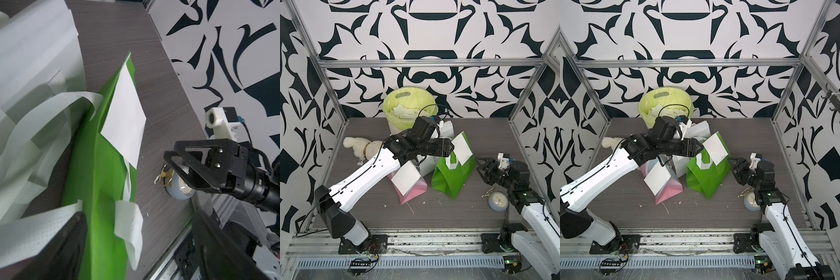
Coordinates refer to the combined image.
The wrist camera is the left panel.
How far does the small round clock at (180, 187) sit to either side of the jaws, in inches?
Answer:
Right: 4.6 inches
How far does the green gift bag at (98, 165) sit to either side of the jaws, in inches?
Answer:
Left: 1.4 inches
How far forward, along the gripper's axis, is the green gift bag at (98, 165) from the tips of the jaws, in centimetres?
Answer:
5.9 centimetres
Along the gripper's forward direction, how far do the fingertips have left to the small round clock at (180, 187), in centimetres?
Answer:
26.1 centimetres
